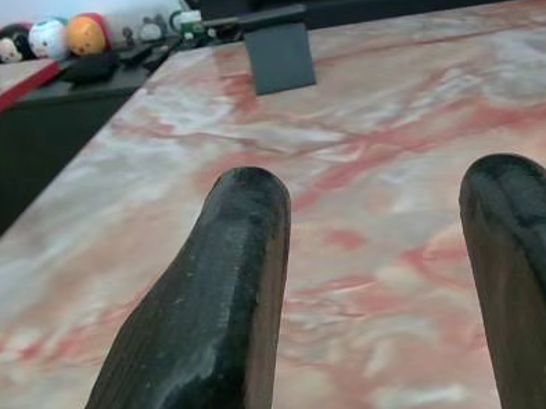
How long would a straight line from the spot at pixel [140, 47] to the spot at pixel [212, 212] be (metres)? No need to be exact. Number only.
1.52
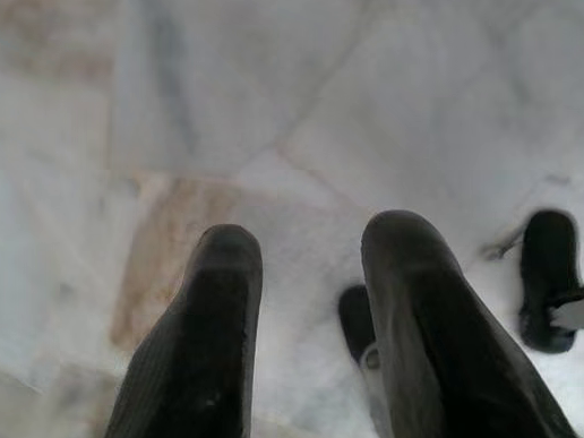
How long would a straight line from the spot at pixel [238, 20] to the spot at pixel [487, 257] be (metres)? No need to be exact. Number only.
0.48
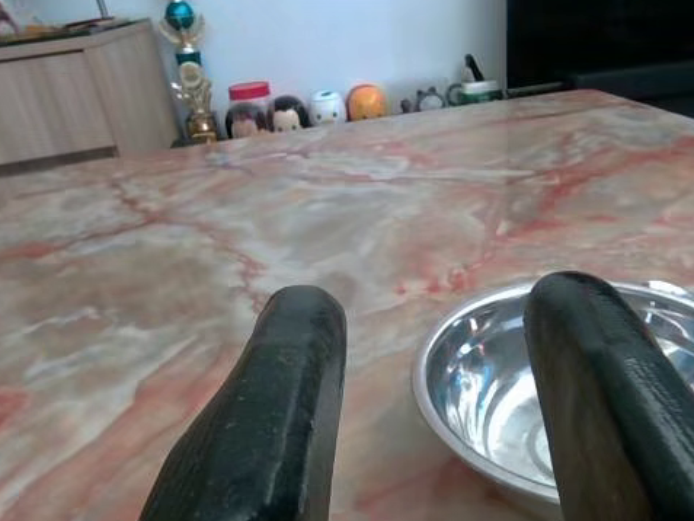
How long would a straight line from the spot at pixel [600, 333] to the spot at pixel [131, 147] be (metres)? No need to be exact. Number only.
1.12
